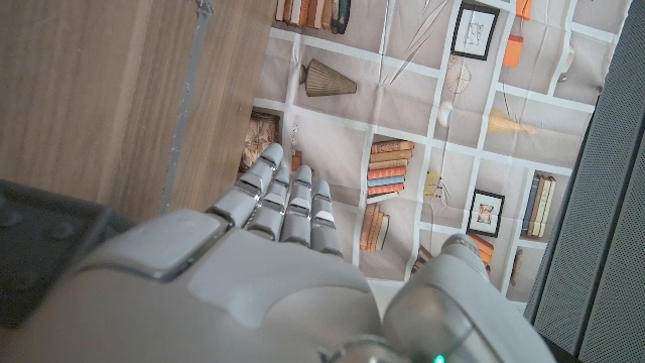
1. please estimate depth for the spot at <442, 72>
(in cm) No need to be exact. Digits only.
54
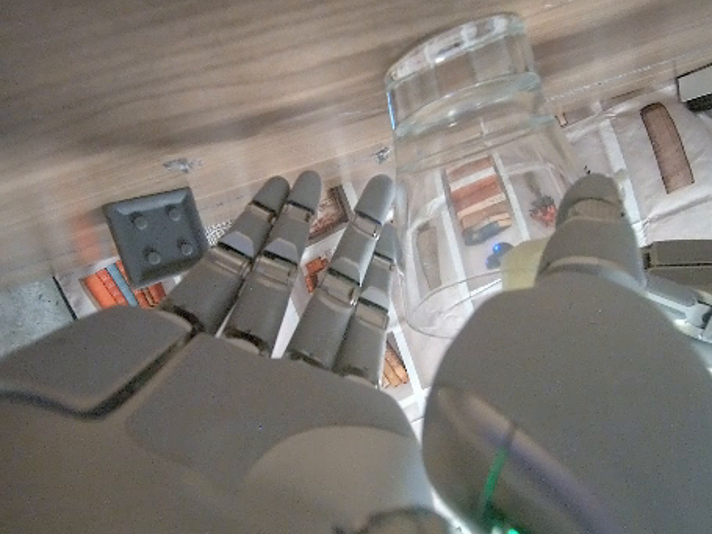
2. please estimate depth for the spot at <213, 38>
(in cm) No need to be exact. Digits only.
9
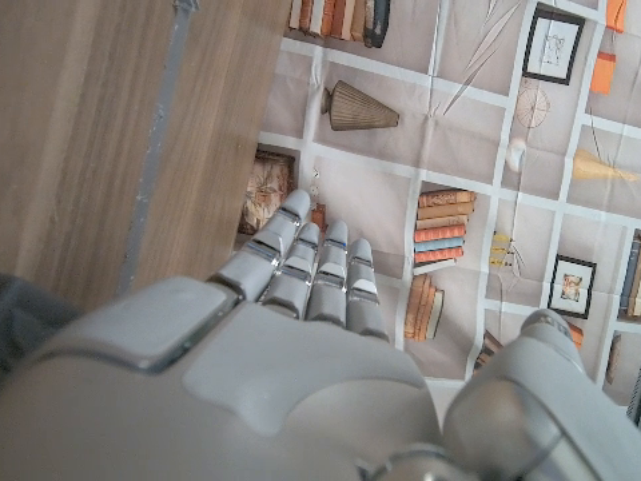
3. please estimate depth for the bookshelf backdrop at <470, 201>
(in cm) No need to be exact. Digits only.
52
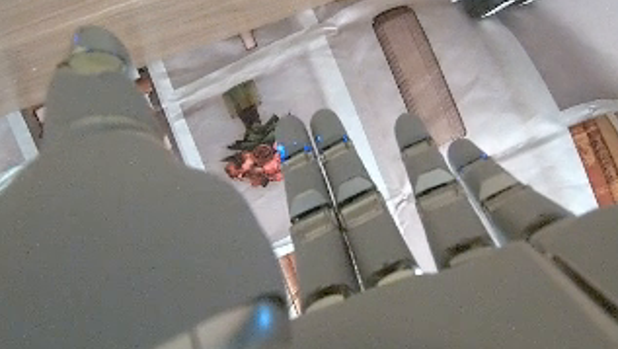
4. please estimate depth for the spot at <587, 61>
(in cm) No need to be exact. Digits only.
50
